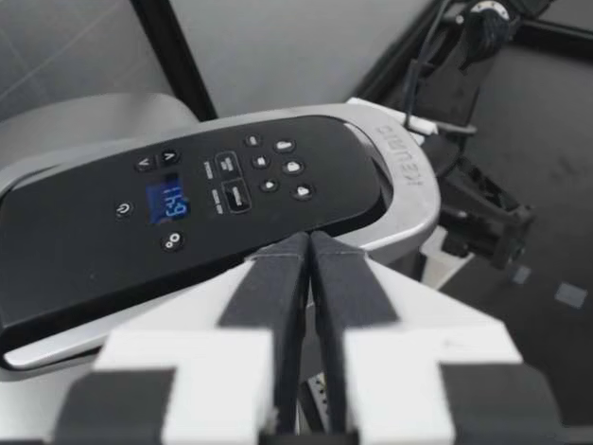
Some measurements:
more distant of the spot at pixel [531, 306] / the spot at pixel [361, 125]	the spot at pixel [531, 306]
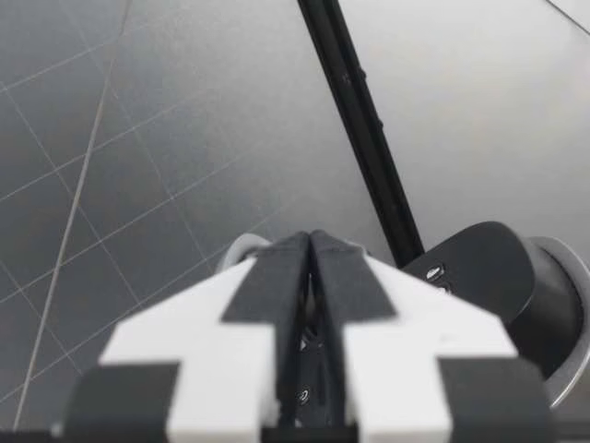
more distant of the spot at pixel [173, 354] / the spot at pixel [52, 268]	the spot at pixel [52, 268]
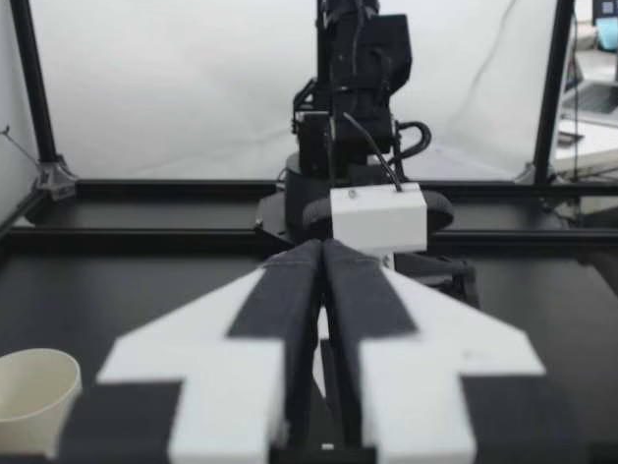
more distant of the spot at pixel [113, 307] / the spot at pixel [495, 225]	the spot at pixel [495, 225]
